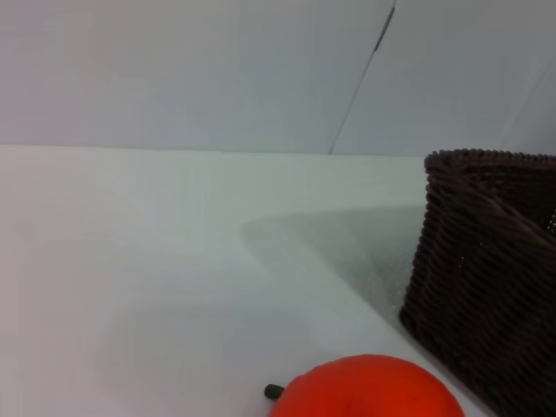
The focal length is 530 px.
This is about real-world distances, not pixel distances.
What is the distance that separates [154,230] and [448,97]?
0.401 meters

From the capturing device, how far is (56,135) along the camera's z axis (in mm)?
415

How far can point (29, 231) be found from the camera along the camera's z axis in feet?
1.134

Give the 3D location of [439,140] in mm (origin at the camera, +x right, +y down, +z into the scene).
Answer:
(210, -89, 669)

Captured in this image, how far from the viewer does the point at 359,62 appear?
521mm

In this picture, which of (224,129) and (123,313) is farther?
(224,129)

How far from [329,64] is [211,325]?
0.290m

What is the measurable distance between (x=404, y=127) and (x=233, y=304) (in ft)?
1.181

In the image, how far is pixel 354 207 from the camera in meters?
0.523

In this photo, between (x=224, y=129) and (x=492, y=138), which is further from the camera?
(x=492, y=138)

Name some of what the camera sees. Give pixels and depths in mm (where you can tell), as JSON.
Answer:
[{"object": "table", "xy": [130, 261], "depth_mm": 354}, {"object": "pale wall", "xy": [218, 70], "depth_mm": 452}, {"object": "basket", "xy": [487, 279], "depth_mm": 317}, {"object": "orange", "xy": [369, 389]}]

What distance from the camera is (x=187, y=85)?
17.60 inches

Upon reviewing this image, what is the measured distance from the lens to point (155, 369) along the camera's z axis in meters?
0.293

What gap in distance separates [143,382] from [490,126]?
0.582 metres

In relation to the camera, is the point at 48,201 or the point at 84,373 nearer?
the point at 84,373

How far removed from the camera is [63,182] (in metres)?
0.402

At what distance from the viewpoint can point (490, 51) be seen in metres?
0.603

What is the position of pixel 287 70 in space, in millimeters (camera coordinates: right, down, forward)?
(14, -129, 487)
